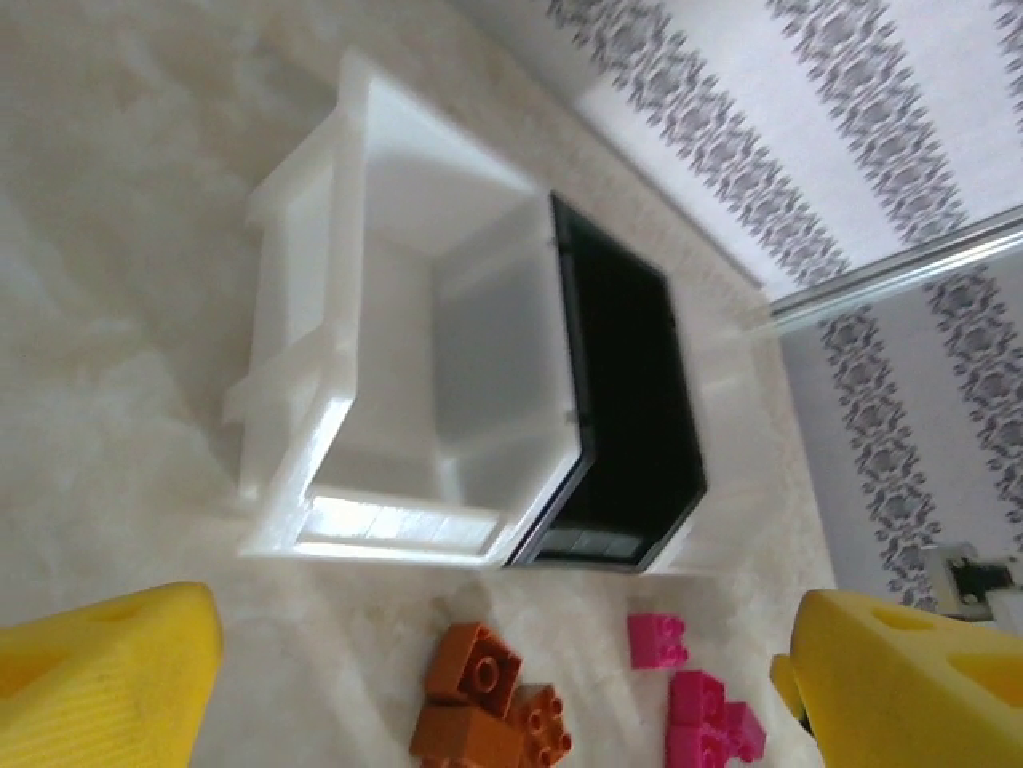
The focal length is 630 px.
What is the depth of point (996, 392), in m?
0.721
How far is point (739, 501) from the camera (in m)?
0.443
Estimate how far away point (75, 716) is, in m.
0.064
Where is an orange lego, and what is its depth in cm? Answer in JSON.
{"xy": [473, 671], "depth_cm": 26.2}
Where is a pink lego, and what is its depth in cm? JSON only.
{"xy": [656, 632], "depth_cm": 37.8}
